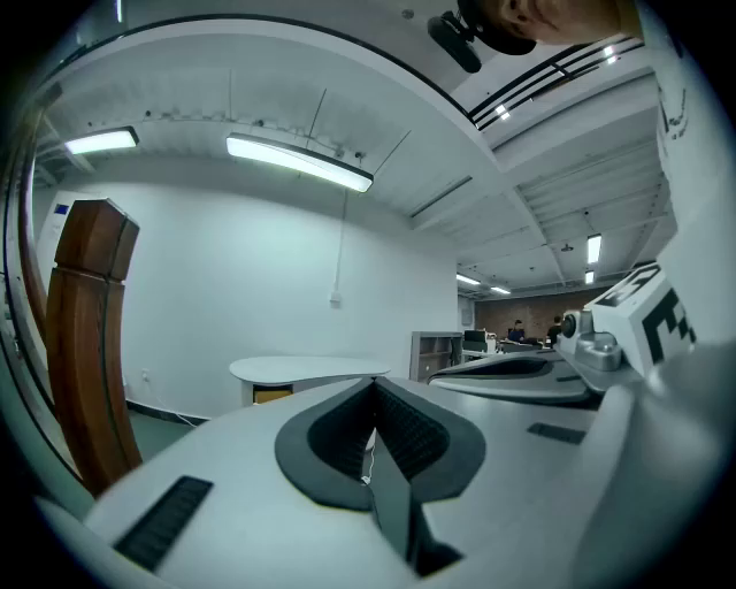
**Question:** At which pixel can you see a long tube light, and how far away, in metres?
**Answer:** column 299, row 161, 1.06 m

**Question:** Depth ordering question: the point at column 496, row 346 in front of the point at column 359, row 360 relative to the camera? Return a boolean.
**Answer:** false

**Question:** Give a pixel on a white wall, and its distance along the optical axis in metres.
**Answer:** column 230, row 288, 1.25 m

